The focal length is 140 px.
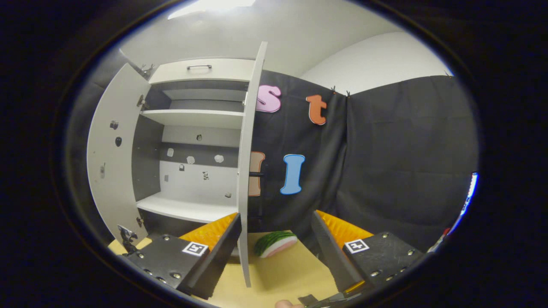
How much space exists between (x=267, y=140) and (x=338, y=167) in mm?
570

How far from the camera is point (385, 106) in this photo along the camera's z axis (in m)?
0.658

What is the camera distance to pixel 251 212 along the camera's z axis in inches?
31.65

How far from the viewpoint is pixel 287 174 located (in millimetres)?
862

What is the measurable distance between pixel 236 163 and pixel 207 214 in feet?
1.138

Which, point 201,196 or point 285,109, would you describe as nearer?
point 201,196

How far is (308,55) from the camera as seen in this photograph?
1637 mm

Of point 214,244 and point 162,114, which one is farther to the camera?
point 162,114

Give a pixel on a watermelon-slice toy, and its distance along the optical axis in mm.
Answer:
(275, 244), 655 mm

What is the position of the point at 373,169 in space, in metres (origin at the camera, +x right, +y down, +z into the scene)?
(0.645, 0.094, 0.726)

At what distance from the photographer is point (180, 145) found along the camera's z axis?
0.635m

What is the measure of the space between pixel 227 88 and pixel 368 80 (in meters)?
1.305

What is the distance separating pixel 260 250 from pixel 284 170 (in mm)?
598

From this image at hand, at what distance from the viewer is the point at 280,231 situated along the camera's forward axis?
79.9cm

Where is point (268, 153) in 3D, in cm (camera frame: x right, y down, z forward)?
(-3.9, -2.4, 83.0)

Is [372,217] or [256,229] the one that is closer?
[372,217]

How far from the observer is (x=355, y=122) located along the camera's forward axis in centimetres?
91.1

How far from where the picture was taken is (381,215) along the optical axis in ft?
1.875
